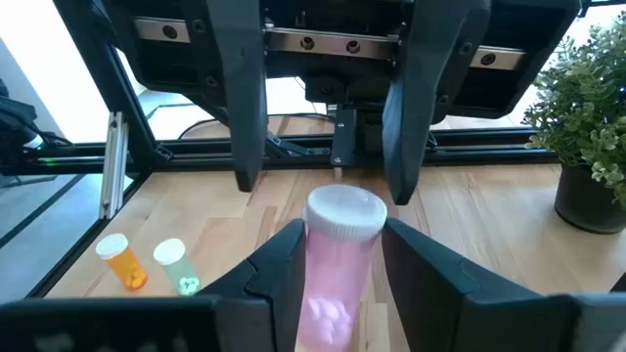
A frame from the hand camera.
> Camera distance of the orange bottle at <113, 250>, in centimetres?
Approximately 30.3 cm.
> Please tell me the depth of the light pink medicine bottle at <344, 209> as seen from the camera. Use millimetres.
Approximately 102 mm.
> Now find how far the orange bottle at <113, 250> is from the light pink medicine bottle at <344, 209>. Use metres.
Approximately 0.294 m.
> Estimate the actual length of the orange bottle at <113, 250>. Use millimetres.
Approximately 66 mm.
